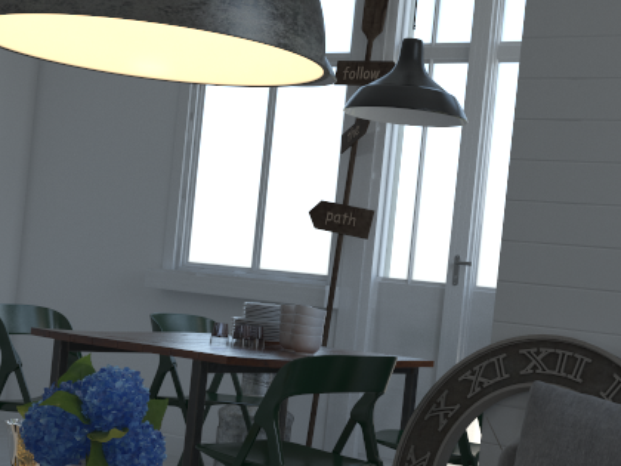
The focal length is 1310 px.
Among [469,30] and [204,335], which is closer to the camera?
[204,335]

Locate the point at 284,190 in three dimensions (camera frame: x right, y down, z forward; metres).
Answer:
(-0.16, -0.27, 8.44)

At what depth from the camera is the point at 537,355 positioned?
4.56 meters

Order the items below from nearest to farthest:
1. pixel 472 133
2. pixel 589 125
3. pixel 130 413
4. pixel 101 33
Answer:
pixel 130 413, pixel 101 33, pixel 589 125, pixel 472 133

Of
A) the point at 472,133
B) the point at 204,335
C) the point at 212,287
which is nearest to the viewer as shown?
the point at 204,335

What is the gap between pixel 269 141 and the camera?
854cm

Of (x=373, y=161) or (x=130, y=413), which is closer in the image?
(x=130, y=413)

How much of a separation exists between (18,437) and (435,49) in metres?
5.71

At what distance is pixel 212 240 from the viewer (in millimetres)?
8765

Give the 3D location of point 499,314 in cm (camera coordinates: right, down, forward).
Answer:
(69, 30, 474)

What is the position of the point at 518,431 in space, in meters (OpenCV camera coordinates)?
(0.75, 0.71, 4.65)

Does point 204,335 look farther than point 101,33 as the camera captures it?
Yes

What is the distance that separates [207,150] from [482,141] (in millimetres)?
2123

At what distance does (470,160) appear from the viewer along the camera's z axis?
24.8 ft

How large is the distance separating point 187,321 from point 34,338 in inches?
107

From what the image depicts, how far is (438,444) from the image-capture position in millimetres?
4708

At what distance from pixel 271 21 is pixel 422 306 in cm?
580

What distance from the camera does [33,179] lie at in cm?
975

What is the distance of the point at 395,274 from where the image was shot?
7.88 m

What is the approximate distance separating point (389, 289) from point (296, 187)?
0.99 meters

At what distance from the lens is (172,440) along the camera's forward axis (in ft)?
28.6

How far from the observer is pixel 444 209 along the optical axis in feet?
25.3

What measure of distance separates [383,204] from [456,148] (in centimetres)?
59
